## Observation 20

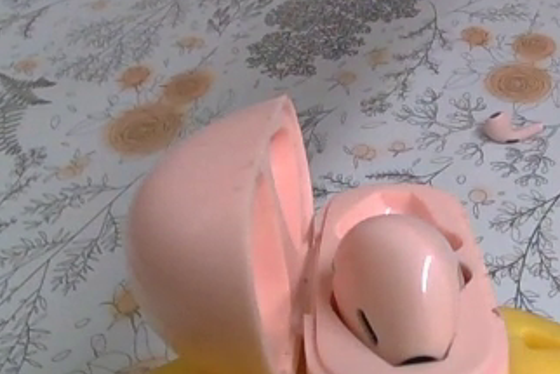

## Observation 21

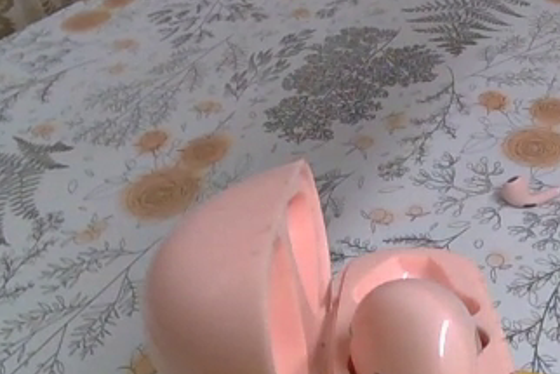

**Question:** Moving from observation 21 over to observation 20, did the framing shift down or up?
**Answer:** Down

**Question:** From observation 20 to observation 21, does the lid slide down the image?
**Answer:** Yes

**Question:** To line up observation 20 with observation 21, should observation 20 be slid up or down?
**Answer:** Down

